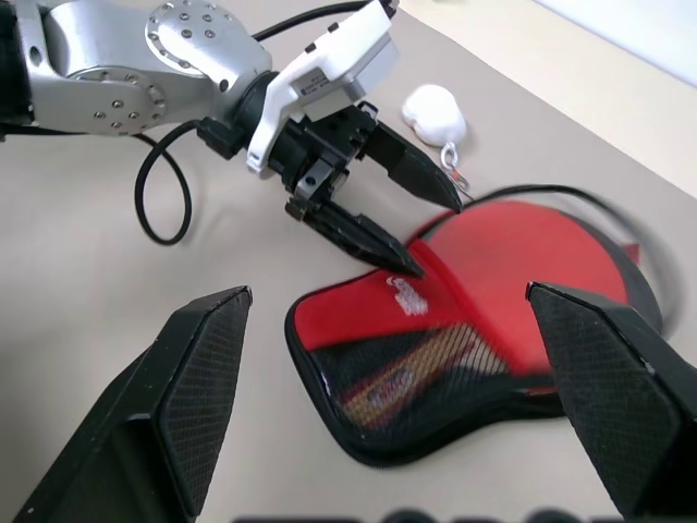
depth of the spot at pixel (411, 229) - 33.4cm
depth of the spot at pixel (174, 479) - 6.3cm
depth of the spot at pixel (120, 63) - 21.0cm
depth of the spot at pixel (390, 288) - 29.3cm
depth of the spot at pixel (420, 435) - 24.9cm
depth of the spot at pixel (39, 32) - 19.9cm
